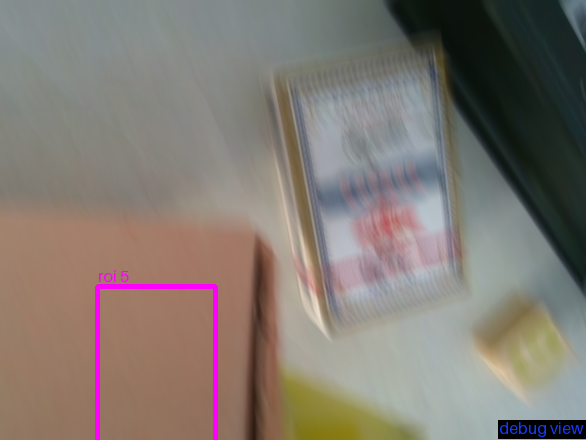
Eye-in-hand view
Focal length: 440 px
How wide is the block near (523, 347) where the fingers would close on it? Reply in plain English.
It measures about 3.2 cm.
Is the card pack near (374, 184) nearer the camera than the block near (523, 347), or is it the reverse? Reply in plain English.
The card pack is closer.
